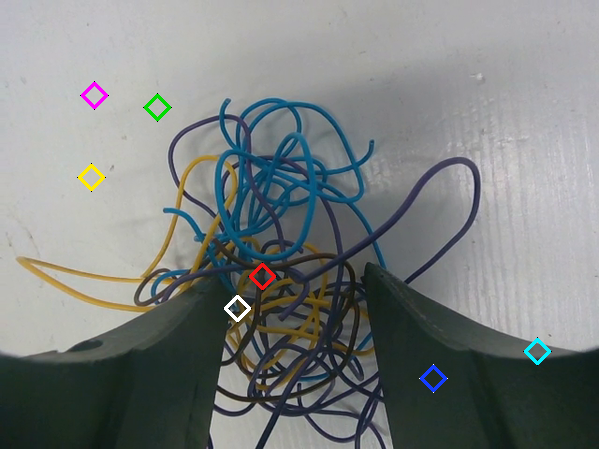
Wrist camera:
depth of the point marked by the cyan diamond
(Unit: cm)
approximately 6.3cm

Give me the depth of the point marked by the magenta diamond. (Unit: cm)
approximately 17.5cm

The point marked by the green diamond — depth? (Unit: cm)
approximately 16.7cm

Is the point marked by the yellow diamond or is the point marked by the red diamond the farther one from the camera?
the point marked by the yellow diamond

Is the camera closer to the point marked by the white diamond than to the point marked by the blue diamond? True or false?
false

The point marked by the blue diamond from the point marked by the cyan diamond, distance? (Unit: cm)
approximately 2.1cm

